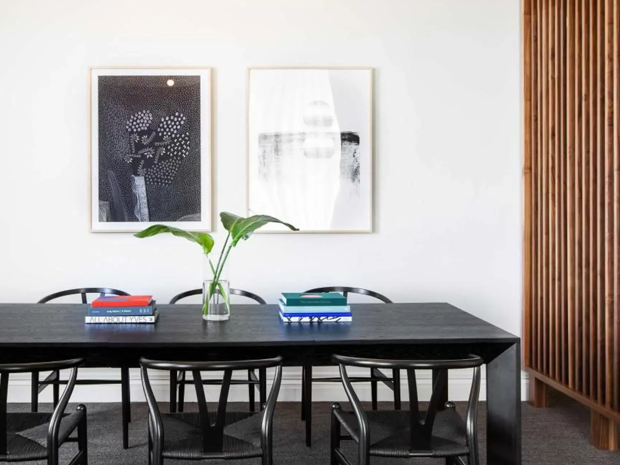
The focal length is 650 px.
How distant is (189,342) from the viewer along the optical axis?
8.21 feet

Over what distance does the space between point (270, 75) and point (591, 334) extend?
7.61ft

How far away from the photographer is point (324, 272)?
13.8ft

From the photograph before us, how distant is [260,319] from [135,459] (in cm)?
100

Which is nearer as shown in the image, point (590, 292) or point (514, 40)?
point (590, 292)

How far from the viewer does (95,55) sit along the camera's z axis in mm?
3881

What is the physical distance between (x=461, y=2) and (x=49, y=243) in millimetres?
3044

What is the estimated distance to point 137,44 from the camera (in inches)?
154

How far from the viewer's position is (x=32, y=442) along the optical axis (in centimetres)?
228

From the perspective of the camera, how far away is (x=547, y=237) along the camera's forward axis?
408 cm

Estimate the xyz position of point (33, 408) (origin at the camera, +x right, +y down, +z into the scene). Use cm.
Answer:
(-129, 82, 292)

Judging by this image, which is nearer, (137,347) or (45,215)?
(137,347)

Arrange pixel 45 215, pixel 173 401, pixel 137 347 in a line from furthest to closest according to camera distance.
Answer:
1. pixel 45 215
2. pixel 173 401
3. pixel 137 347

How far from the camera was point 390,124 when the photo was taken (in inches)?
165

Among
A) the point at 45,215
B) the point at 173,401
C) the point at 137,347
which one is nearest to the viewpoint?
the point at 137,347

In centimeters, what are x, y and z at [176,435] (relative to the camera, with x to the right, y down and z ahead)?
(-50, 75, 239)

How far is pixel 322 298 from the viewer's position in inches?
116

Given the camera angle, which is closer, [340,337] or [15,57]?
[340,337]

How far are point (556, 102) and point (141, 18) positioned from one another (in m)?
2.55

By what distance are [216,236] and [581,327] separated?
6.99ft

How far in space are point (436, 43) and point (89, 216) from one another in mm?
2473

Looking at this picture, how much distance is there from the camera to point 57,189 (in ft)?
12.8

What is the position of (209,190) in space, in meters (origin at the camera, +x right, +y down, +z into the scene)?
(-0.64, -0.27, 4.01)
